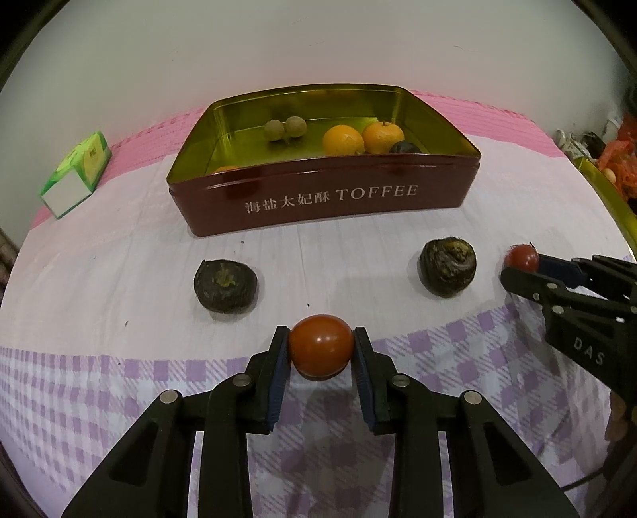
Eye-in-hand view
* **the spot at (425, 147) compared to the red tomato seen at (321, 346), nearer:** red tomato seen at (321, 346)
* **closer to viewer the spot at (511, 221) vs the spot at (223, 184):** spot at (223, 184)
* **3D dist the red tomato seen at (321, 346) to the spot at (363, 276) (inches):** 2.4
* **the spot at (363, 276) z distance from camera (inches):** 5.8
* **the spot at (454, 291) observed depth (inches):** 5.1
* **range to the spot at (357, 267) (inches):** 5.9
